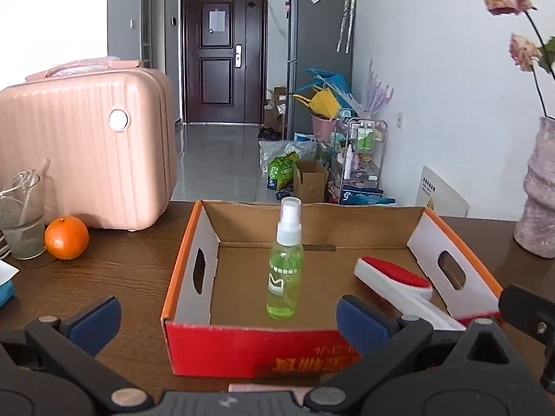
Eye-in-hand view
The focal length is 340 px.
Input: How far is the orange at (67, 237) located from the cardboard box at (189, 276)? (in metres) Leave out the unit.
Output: 0.202
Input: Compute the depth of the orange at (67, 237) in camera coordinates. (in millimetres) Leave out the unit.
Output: 415
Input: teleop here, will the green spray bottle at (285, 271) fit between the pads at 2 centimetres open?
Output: no
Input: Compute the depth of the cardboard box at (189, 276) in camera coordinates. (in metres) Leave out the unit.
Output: 0.322
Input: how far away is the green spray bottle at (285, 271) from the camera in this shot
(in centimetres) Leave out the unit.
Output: 31.4
